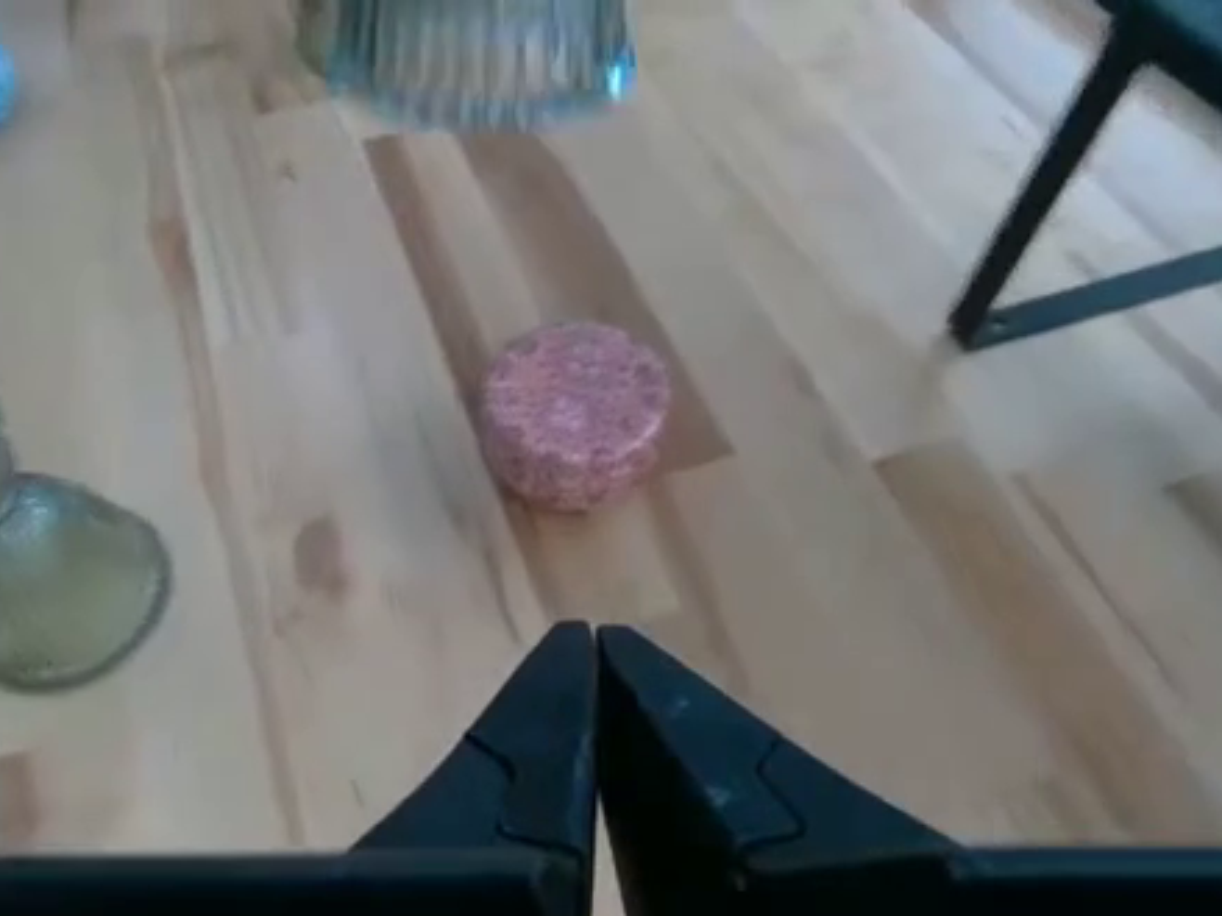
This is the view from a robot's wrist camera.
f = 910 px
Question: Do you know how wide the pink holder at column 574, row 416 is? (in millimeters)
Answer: 60 millimeters

